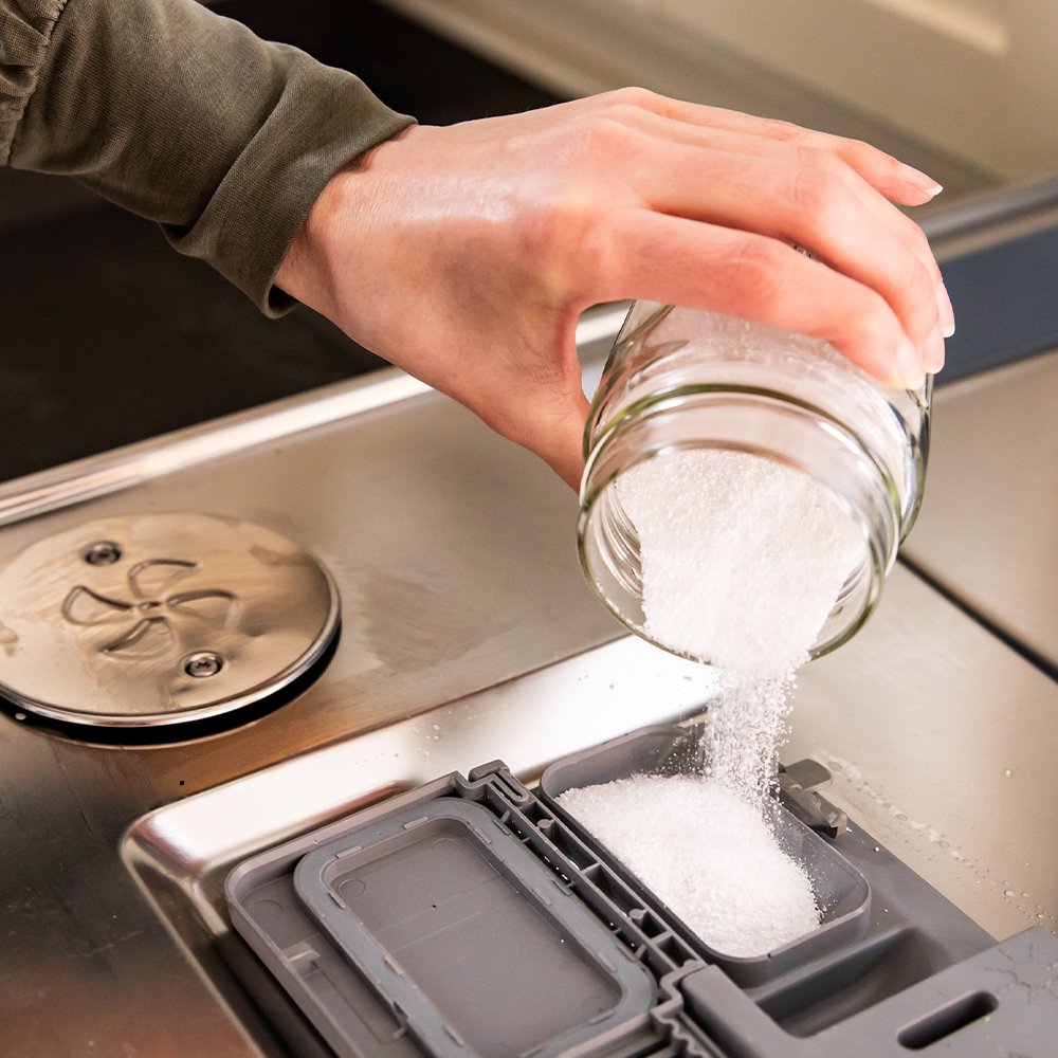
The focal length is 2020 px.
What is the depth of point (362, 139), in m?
0.498
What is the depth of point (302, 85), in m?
0.503
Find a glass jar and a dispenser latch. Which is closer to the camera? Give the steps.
Glass jar: pixel (755, 419), depth ≈ 40.7 cm
Dispenser latch: pixel (808, 799), depth ≈ 47.6 cm
Comparison: 40.7 < 47.6
Answer: glass jar
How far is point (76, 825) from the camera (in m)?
0.473
